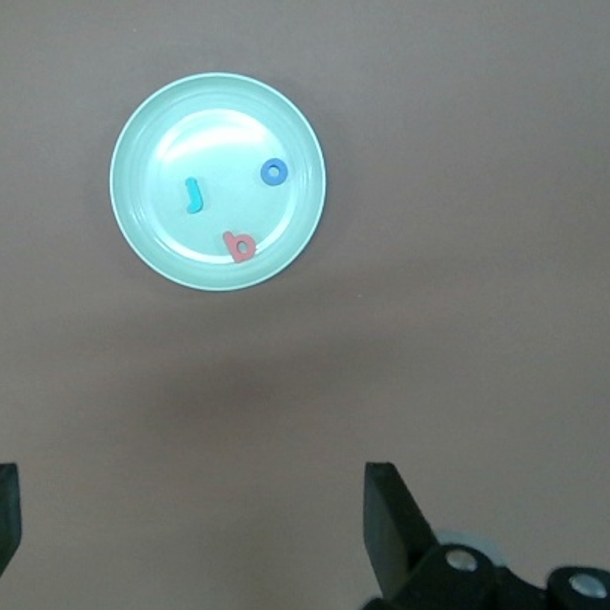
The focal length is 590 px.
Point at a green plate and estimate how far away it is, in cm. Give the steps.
Location: (217, 176)
Edge pixels: (217, 74), (217, 289)
Apparent size = 289 - 74 = 215 px
Physical size ≈ 19.7 cm
Depth = focal length × physical size / apparent size = 590 × 19.7 / 215 = 54.1 cm
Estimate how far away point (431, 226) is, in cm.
56.0
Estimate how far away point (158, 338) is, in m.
0.58
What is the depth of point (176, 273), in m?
0.55
